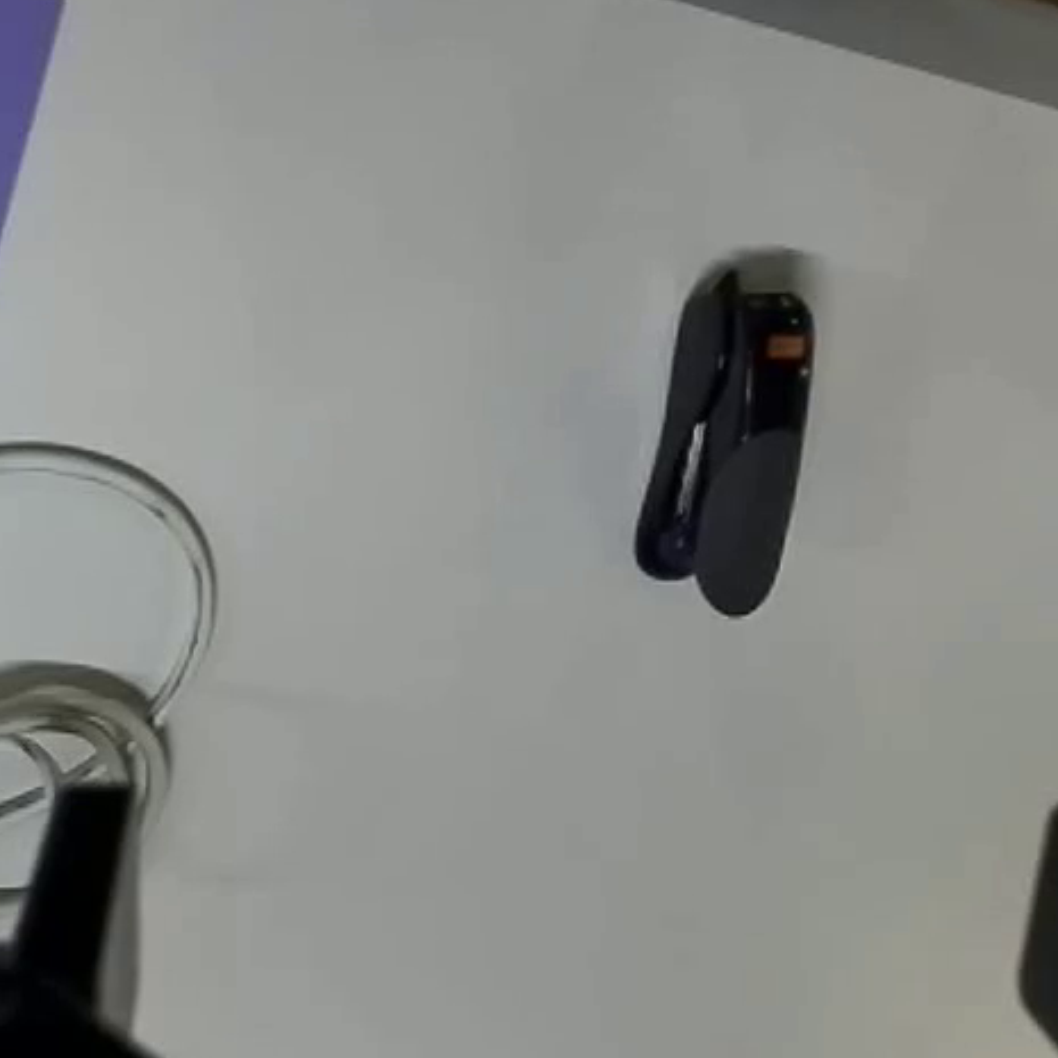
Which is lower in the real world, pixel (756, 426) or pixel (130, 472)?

Pixel (130, 472) is lower.

